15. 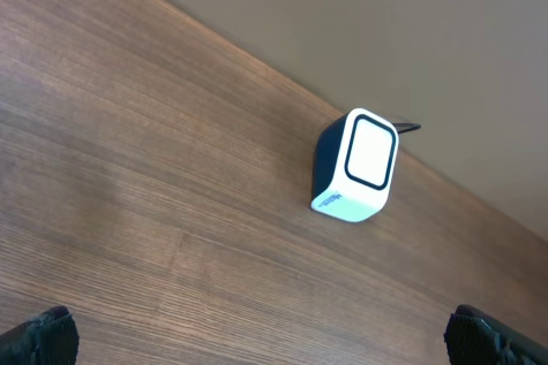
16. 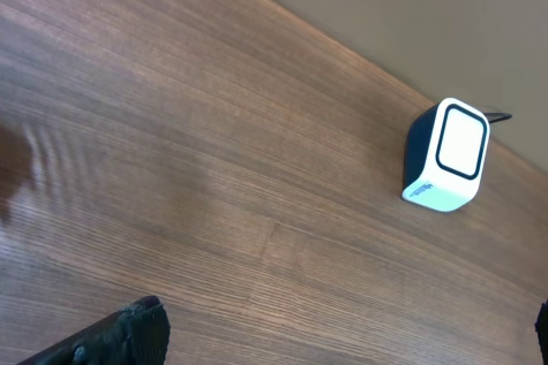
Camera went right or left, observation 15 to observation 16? Left
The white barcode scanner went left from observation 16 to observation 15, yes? Yes
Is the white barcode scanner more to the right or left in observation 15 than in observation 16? Left
